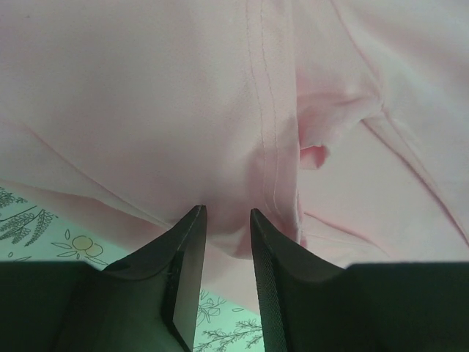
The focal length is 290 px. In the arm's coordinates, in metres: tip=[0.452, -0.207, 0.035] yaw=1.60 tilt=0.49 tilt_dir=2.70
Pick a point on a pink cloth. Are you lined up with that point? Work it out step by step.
Pink cloth: at (147, 110)
Spot straight below the gripper: (220, 198)
Error right in the image ≈ -0.035 m
Error up in the image ≈ 0.051 m
Image right, in the arm's axes = (cos(yaw), sin(yaw)) = (cos(1.60), sin(1.60)) = (-0.029, 1.000)
Image up, in the arm's axes = (-sin(yaw), cos(yaw)) = (-1.000, -0.029)
Move = error right × image right + error up × image up = -0.035 × (-0.029, 1.000) + 0.051 × (-1.000, -0.029) = (-0.050, -0.036) m
Target = tip + move = (0.452, -0.207) + (-0.050, -0.036) = (0.402, -0.243) m
Length of the move = √((-0.050)² + (-0.036)²) = 0.062 m
Lined up (within 0.02 m)? 0.062 ≥ 0.02, so no
